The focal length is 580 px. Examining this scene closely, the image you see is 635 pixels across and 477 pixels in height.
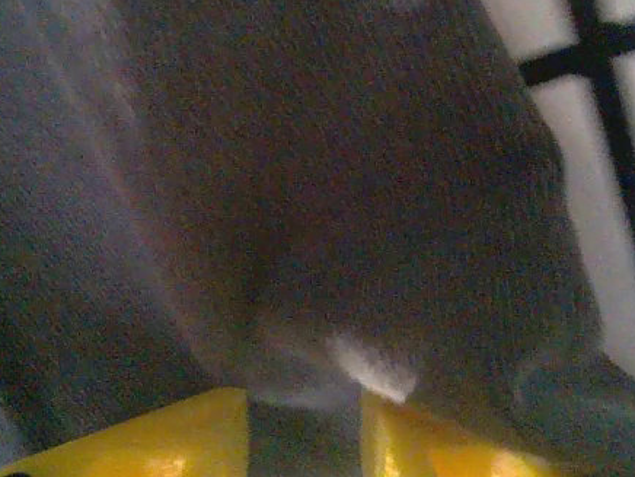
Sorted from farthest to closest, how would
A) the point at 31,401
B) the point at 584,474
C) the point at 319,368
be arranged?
the point at 31,401, the point at 319,368, the point at 584,474

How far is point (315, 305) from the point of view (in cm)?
7.8

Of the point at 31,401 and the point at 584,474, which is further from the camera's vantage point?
the point at 31,401

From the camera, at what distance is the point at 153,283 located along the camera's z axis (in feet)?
0.283

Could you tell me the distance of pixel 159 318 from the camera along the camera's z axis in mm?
90

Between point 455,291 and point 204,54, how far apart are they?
1.65 inches

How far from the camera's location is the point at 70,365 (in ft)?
0.335

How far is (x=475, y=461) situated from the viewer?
0.237 ft

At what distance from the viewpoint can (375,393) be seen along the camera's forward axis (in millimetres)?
85

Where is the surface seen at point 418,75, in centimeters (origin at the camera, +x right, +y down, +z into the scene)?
(1.1, -1.8, 6.4)

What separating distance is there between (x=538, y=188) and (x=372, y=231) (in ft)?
0.067

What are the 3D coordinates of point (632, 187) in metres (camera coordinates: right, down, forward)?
(0.037, -0.006, 0.069)

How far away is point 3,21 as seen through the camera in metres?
0.073

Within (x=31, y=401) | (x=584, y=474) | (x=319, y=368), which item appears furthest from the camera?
(x=31, y=401)

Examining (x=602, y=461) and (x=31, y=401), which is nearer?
(x=602, y=461)

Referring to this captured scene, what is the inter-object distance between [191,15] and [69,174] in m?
0.035

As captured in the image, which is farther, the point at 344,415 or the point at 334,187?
the point at 344,415

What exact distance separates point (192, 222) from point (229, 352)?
0.92 inches

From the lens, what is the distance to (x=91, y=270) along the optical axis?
0.297 feet

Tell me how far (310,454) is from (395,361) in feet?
0.112

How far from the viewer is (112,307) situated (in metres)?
0.092

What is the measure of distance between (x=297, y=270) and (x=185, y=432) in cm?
2.5

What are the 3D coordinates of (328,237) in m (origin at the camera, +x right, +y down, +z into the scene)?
(0.001, 0.000, 0.076)
